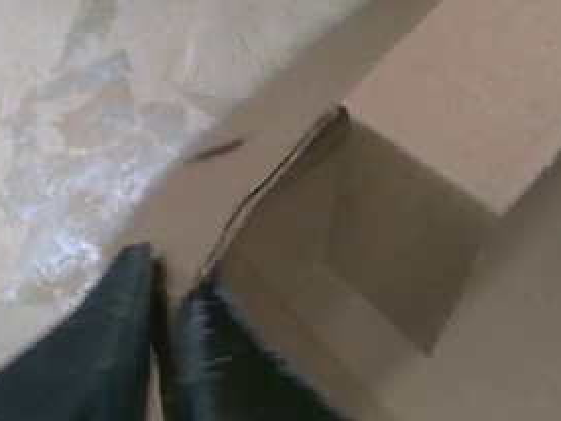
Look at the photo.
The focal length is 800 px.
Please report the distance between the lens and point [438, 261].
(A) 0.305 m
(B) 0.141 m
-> (B) 0.141 m
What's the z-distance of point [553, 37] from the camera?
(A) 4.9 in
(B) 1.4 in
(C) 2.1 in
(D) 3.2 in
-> (A) 4.9 in
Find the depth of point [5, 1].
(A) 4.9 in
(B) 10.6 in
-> (B) 10.6 in
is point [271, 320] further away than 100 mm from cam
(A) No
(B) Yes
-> (B) Yes
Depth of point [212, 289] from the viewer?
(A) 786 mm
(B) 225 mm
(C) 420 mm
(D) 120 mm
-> (D) 120 mm
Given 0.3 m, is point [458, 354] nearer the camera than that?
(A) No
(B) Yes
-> (B) Yes
